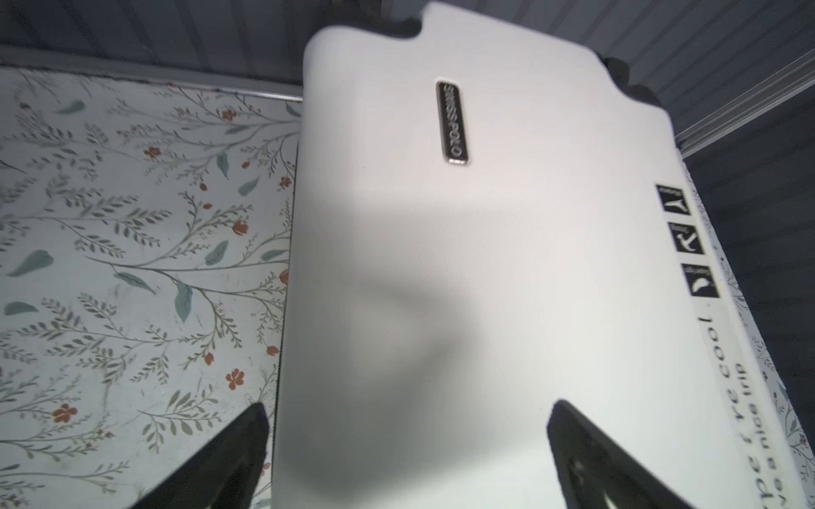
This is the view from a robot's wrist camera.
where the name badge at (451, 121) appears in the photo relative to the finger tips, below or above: Above
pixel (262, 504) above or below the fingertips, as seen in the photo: Below
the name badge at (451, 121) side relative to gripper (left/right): Right
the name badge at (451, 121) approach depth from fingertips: 4.8 inches
